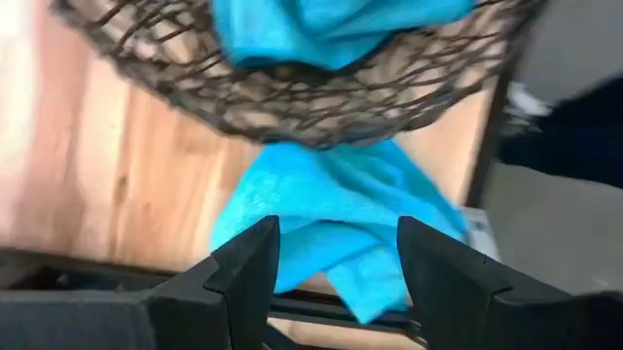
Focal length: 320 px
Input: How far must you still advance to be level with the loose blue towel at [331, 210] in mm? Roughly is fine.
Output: approximately 120 millimeters
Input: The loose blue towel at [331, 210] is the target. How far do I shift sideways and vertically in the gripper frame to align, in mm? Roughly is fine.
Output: right by 3 millimeters; down by 49 millimeters
